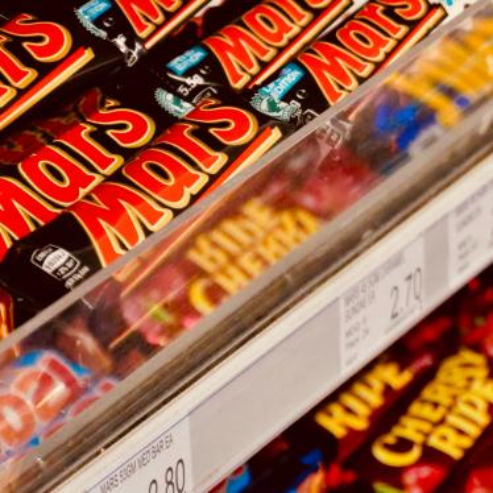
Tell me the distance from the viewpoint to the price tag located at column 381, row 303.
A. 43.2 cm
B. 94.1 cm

B. 94.1 cm

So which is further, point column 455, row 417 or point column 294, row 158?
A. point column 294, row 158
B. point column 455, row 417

B. point column 455, row 417

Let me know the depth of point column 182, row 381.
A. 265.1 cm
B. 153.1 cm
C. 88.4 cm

C. 88.4 cm

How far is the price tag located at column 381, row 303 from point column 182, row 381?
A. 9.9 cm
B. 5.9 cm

A. 9.9 cm

